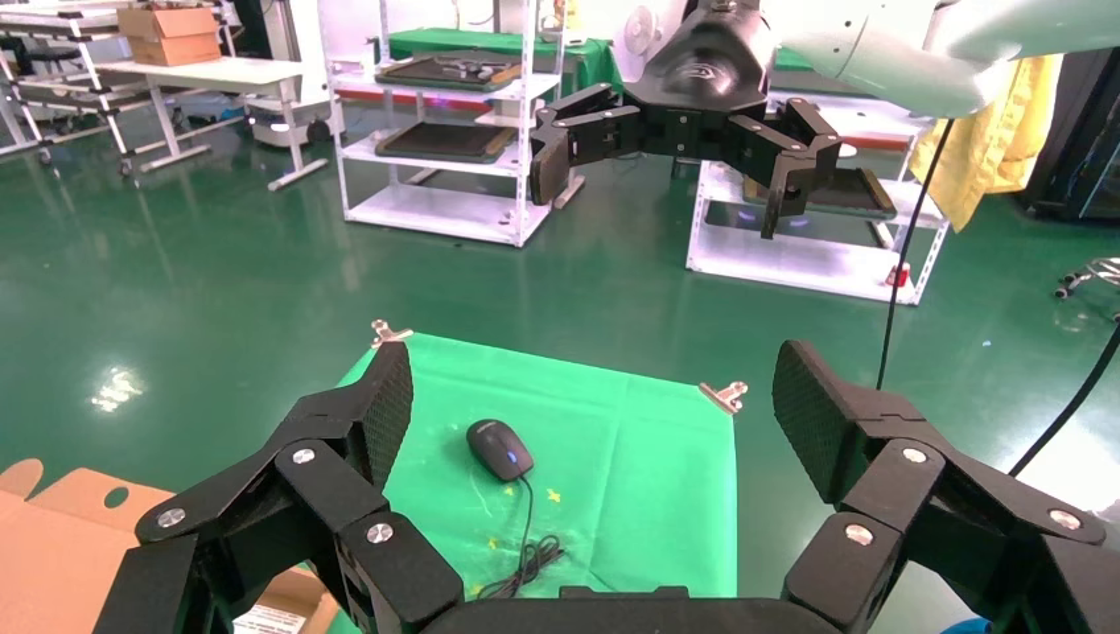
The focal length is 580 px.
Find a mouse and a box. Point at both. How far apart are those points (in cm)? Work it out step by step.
Mouse: pixel (499, 449), depth: about 74.9 cm
Box: pixel (68, 538), depth: about 56.5 cm
Gap in the image plane: about 41.2 cm
Depth gap = 74.9 - 56.5 = 18.4 cm
Total distance = sqrt(gap in the image plane^2 + depth gap^2) = sqrt(41.2^2 + 18.4^2) = 45.1 cm
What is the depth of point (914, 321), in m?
2.173
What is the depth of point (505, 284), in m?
2.350
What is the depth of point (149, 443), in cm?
157.8
